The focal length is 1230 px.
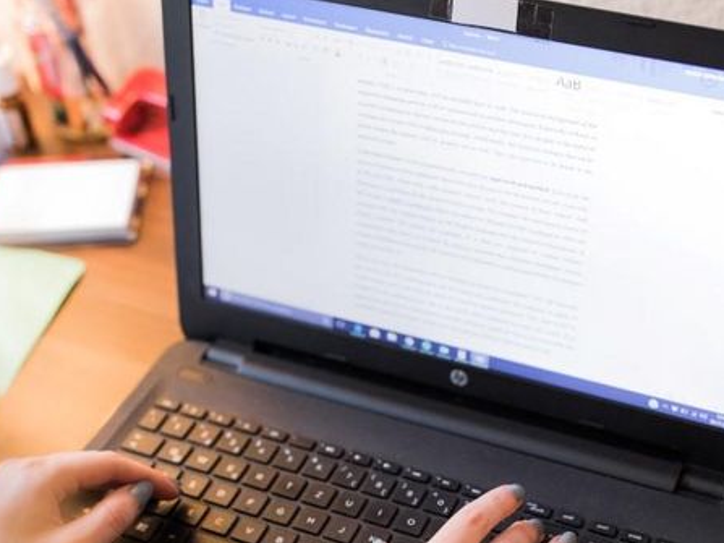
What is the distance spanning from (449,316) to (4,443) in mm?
354

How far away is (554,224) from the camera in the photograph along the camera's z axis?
2.65 feet

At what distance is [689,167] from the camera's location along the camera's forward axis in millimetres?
761

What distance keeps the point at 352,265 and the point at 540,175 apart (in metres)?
0.16

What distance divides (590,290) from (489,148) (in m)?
0.12

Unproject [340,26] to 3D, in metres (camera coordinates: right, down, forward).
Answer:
(-0.01, -0.16, 0.81)

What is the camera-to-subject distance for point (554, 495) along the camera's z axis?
2.77ft

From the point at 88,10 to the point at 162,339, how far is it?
44 cm

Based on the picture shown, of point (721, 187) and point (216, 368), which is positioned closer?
point (721, 187)

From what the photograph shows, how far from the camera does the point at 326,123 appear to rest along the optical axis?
0.84 m

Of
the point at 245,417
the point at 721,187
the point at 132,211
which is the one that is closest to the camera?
the point at 721,187

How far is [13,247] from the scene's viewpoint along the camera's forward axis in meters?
1.12

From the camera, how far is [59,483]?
821mm

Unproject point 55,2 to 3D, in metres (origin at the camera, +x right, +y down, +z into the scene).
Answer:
(-0.30, -0.27, 1.21)

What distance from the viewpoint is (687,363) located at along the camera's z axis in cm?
82

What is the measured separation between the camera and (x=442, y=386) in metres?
0.90

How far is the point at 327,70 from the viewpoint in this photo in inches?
32.4

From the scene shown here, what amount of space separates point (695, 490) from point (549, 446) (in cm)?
10

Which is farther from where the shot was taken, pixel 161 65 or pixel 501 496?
pixel 161 65

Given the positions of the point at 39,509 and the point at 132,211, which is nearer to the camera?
the point at 39,509

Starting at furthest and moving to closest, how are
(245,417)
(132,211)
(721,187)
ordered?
(132,211) → (245,417) → (721,187)

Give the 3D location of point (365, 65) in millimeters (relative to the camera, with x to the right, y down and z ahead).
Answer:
(2, -136, 812)

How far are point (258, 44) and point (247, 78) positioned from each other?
0.03 metres
